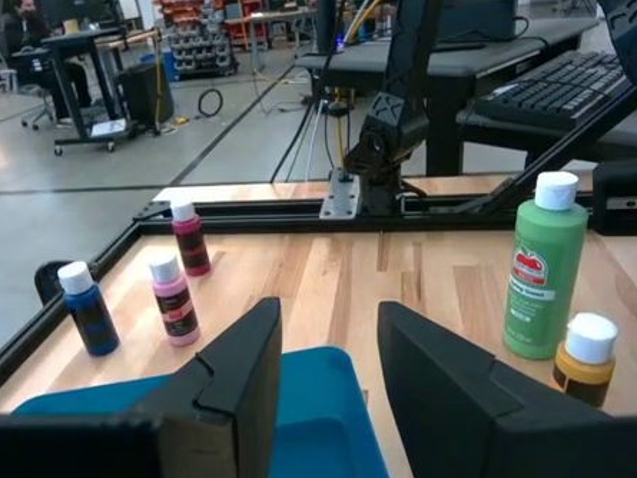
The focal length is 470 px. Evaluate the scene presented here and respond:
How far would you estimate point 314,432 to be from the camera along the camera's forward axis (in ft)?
1.21

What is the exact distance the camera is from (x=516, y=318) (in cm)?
41.2

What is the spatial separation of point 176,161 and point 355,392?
11.339 ft

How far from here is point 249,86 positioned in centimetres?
521.0

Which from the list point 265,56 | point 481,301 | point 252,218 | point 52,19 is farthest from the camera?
point 265,56

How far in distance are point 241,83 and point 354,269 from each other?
5221 millimetres

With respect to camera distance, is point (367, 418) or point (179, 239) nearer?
point (367, 418)

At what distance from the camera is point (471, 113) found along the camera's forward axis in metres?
0.84

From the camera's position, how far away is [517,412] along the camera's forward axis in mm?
60

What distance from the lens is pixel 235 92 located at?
202.25 inches

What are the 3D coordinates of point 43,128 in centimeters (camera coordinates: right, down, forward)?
(-298.7, -120.5, 480.6)

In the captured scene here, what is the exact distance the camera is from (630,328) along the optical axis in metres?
0.44

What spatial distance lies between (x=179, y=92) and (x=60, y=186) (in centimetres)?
243.4

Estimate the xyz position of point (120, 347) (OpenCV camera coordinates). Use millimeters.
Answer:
(-210, 115, 477)

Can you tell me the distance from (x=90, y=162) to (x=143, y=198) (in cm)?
110.3

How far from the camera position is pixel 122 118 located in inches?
167.84

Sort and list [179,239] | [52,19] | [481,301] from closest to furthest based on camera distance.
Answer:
1. [481,301]
2. [179,239]
3. [52,19]

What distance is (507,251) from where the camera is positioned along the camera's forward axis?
0.57 m

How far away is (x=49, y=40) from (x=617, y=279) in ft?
13.13

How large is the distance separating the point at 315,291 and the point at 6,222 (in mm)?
3078

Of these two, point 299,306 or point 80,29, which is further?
point 80,29

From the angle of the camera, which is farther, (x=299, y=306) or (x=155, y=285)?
(x=299, y=306)

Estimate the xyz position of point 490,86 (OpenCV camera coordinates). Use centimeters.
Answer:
(31.9, -28.5, 88.4)
